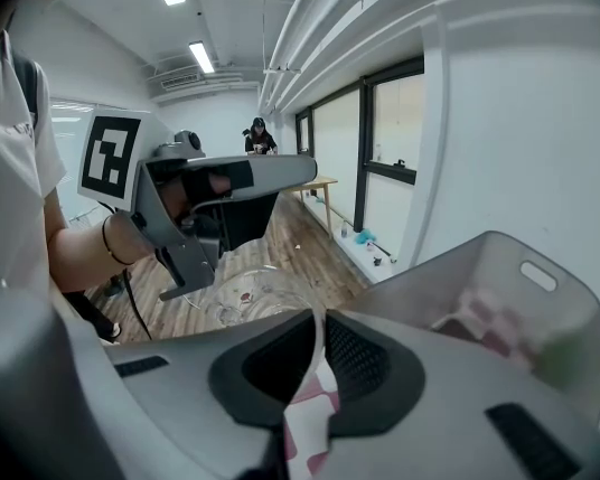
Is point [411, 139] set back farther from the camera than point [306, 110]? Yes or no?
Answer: no
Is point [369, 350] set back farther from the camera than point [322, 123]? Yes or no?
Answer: no
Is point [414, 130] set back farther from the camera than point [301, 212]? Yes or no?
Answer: no
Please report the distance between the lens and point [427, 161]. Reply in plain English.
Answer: Estimated at 61.9 cm.
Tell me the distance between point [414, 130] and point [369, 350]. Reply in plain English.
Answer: Somewhere around 135.4 cm.
